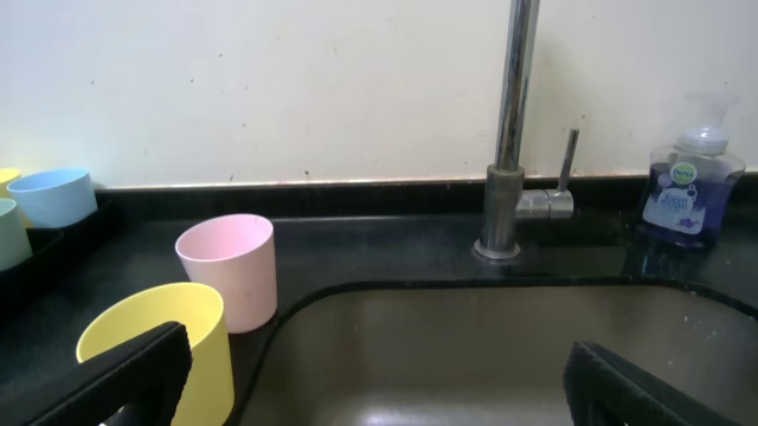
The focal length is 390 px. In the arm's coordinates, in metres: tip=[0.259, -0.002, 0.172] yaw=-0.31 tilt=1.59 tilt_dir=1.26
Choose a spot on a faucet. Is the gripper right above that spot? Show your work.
Faucet: at (512, 202)
Where the gripper would land: below the picture
Offset right in the picture ~ 0.122 m
Offset up in the picture ~ 0.281 m
Picture right, in the arm's axes = (cos(yaw), sin(yaw)) = (cos(-0.31), sin(-0.31)) = (0.952, -0.305)
Picture up, in the arm's axes = (-sin(yaw), cos(yaw)) = (0.305, 0.952)
Move = offset right * picture right + offset up * picture up = 0.122 * (0.952, -0.305) + 0.281 * (0.305, 0.952) = (0.202, 0.230) m
New position = tip + move = (0.259, -0.002) + (0.202, 0.230) = (0.461, 0.228) m
Distance to move = sqrt(0.202**2 + 0.230**2) = 0.306 m
Lined up (within 0.02 m)? 0.306 >= 0.02, so no
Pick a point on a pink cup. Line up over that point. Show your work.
Pink cup: at (225, 247)
Where the gripper would land: below the picture
Offset right in the picture ~ -0.146 m
Offset up in the picture ~ 0.219 m
Picture right, in the arm's axes = (cos(yaw), sin(yaw)) = (cos(-0.31), sin(-0.31)) = (0.952, -0.305)
Picture up, in the arm's axes = (-sin(yaw), cos(yaw)) = (0.305, 0.952)
Move = offset right * picture right + offset up * picture up = -0.146 * (0.952, -0.305) + 0.219 * (0.305, 0.952) = (-0.072, 0.253) m
New position = tip + move = (0.259, -0.002) + (-0.072, 0.253) = (0.187, 0.251) m
Distance to move = sqrt((-0.072)**2 + 0.253**2) = 0.263 m
Lined up already (within 0.02 m)? 0.263 >= 0.02, so no
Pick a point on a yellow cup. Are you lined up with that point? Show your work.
Yellow cup: at (185, 302)
Where the gripper would land: below the picture
Offset right in the picture ~ -0.138 m
Offset up in the picture ~ 0.131 m
Picture right, in the arm's axes = (cos(yaw), sin(yaw)) = (cos(-0.31), sin(-0.31)) = (0.952, -0.305)
Picture up, in the arm's axes = (-sin(yaw), cos(yaw)) = (0.305, 0.952)
Move = offset right * picture right + offset up * picture up = -0.138 * (0.952, -0.305) + 0.131 * (0.305, 0.952) = (-0.091, 0.167) m
New position = tip + move = (0.259, -0.002) + (-0.091, 0.167) = (0.168, 0.165) m
Distance to move = sqrt((-0.091)**2 + 0.167**2) = 0.190 m
Lined up (within 0.02 m)? 0.190 >= 0.02, so no
